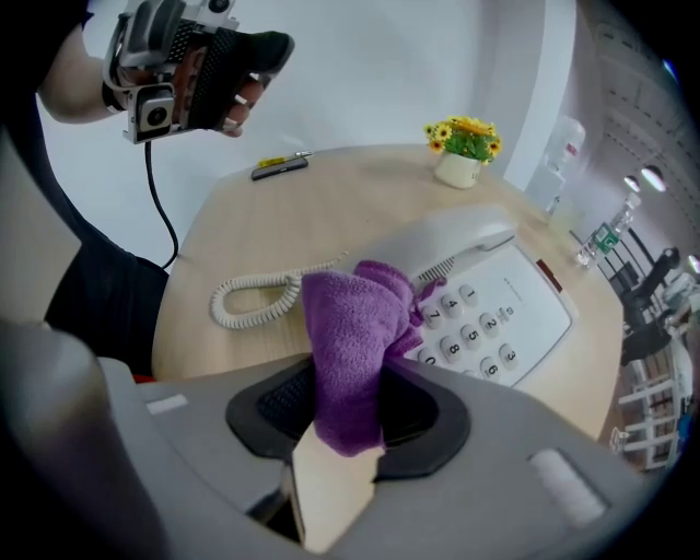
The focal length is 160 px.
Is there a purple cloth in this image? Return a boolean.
True
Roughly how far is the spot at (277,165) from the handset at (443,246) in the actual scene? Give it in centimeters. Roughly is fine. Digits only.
54
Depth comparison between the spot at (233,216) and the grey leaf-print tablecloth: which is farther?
Not visible
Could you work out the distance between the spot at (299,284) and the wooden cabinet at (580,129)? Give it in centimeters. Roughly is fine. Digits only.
Not visible
